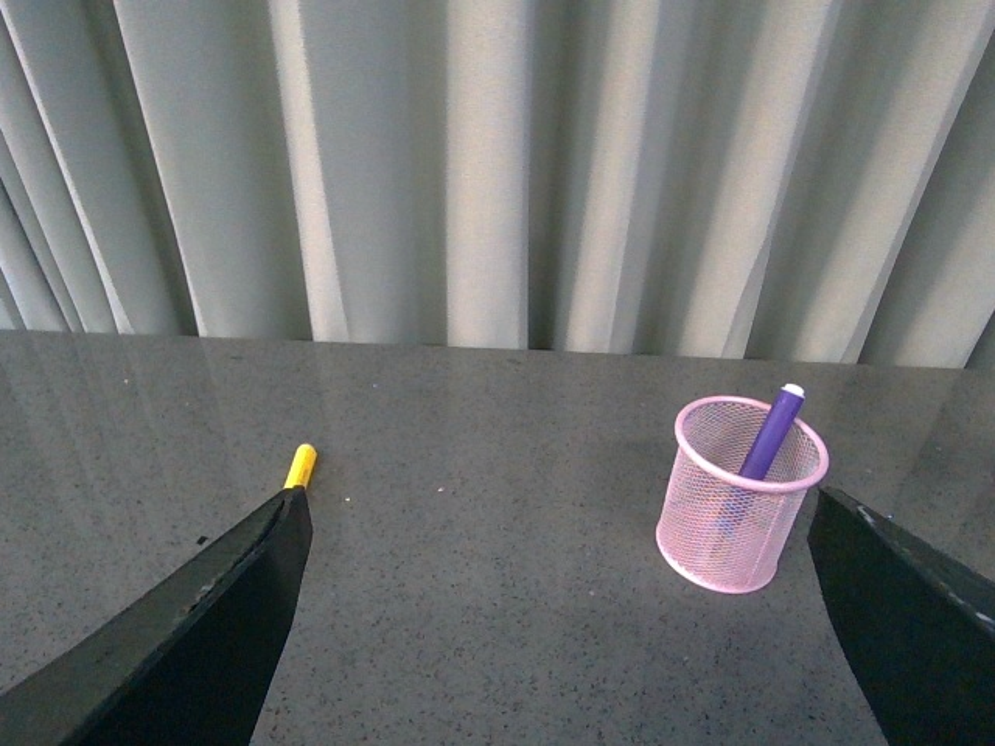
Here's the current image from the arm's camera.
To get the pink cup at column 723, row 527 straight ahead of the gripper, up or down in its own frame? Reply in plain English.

To aim directly at the pink cup at column 723, row 527, the end effector must shift, in its own frame, down.

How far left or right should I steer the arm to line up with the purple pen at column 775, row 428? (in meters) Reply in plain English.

I need to move sideways to line up with the purple pen at column 775, row 428, and the move is 0.165 m right.

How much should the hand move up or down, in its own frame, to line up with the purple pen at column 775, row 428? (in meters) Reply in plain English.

The gripper's vertical error to the purple pen at column 775, row 428, expressed in its own frame, is 0.149 m down.

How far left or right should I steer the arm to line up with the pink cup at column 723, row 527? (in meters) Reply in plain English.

I need to move sideways to line up with the pink cup at column 723, row 527, and the move is 0.127 m right.

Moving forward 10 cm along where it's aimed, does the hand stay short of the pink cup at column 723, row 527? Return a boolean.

True

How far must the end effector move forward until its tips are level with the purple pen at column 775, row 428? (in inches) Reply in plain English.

The remaining forward travel before the fingers are even with the purple pen at column 775, row 428 is 9.5 in.

